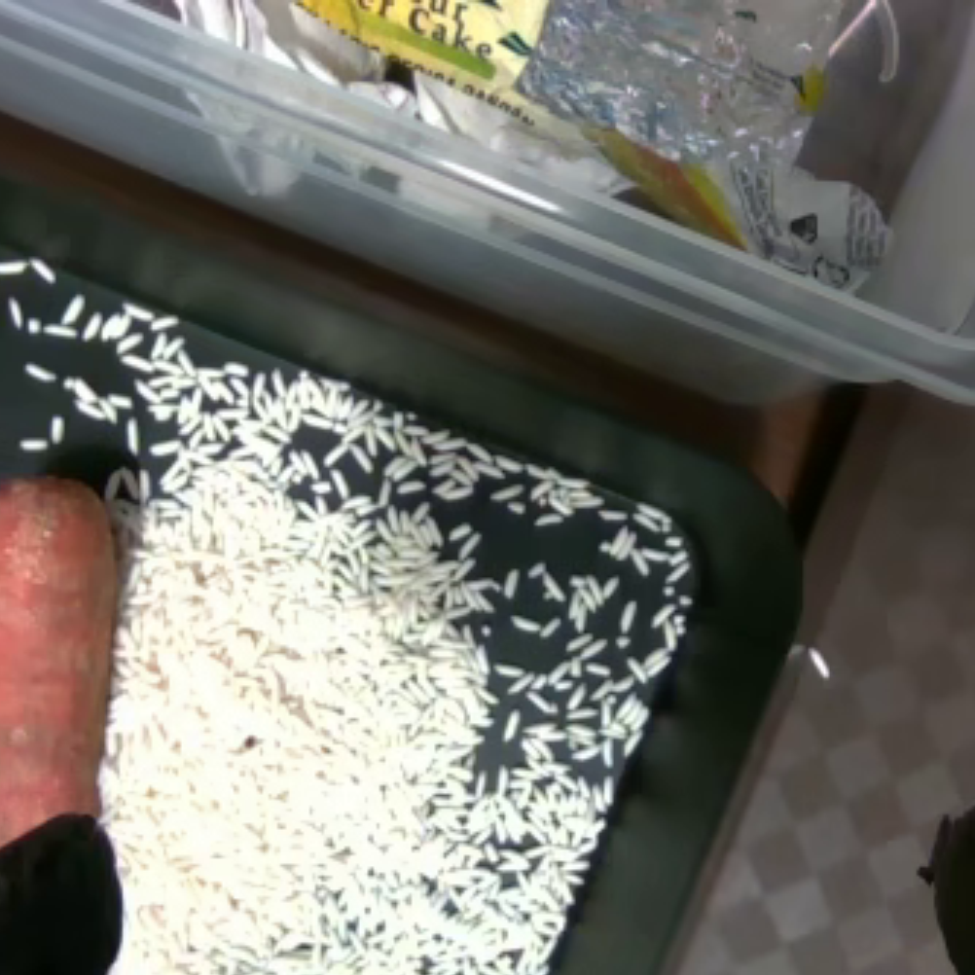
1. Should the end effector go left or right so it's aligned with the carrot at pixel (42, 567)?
left
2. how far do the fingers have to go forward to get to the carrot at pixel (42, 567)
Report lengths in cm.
8.8 cm
